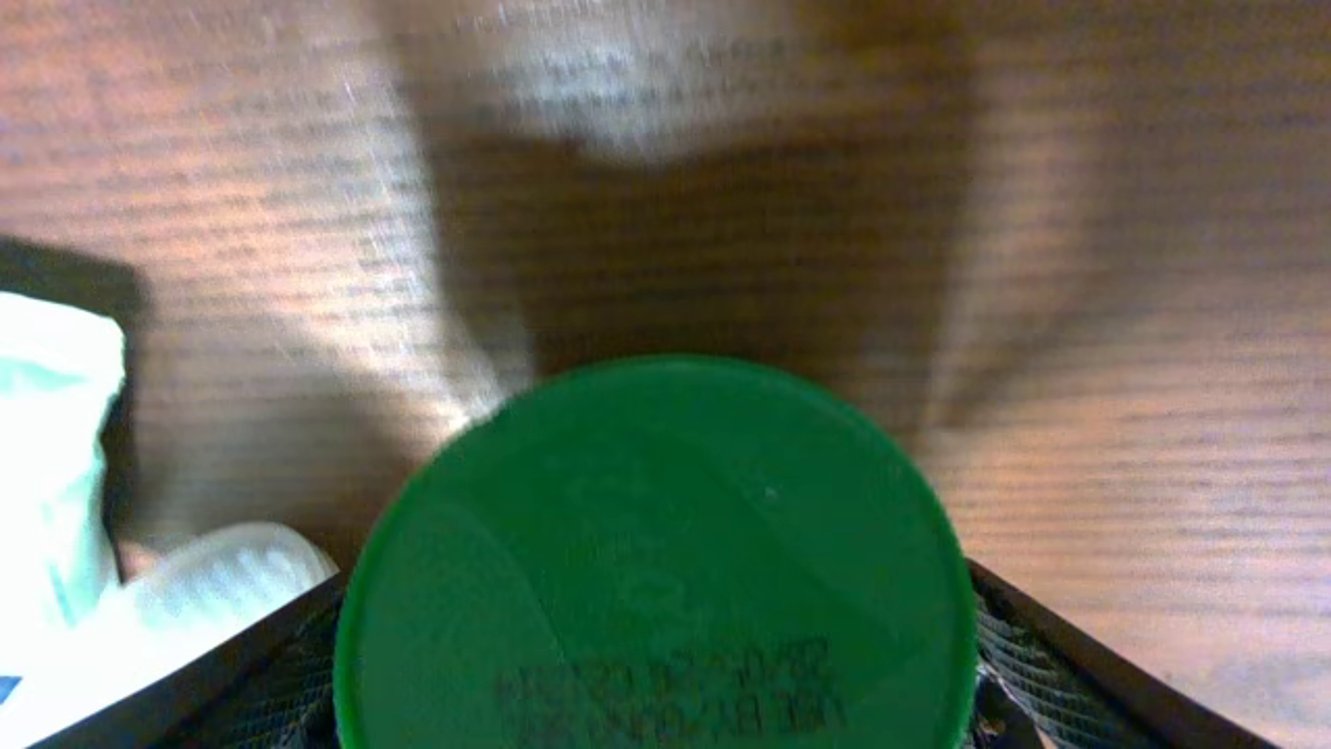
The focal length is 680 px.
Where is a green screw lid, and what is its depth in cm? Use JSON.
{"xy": [662, 564], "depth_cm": 7.0}
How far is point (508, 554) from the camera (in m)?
0.07
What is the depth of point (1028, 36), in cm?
6.6
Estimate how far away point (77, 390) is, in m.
0.09
